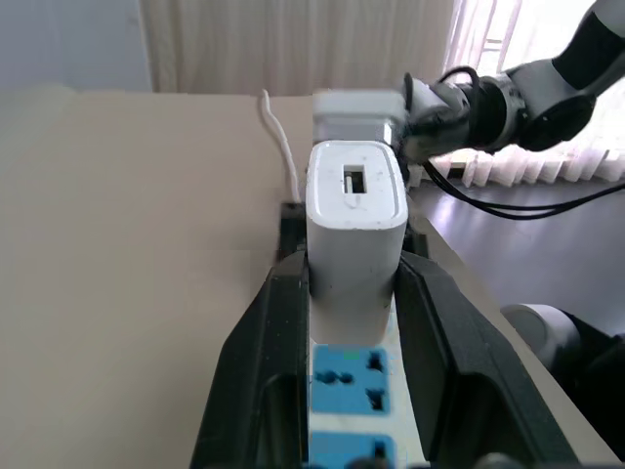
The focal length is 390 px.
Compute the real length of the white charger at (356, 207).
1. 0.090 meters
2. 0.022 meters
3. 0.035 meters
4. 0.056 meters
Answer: 4
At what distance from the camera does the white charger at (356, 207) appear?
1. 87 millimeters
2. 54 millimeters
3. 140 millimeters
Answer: 1
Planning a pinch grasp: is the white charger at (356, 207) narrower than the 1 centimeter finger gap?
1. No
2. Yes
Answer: 1
